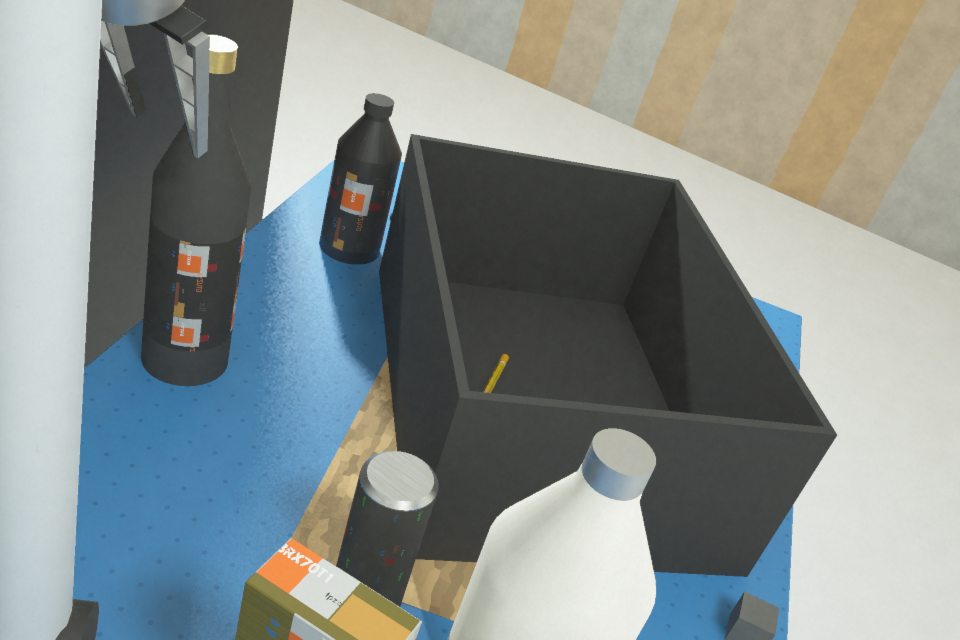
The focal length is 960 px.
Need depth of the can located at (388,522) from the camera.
619mm

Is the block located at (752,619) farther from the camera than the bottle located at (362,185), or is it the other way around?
the bottle

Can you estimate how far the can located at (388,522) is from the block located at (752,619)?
320mm

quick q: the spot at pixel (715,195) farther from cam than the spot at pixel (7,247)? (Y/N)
Y

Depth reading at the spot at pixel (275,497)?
766mm

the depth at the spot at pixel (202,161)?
729mm

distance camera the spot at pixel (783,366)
799mm

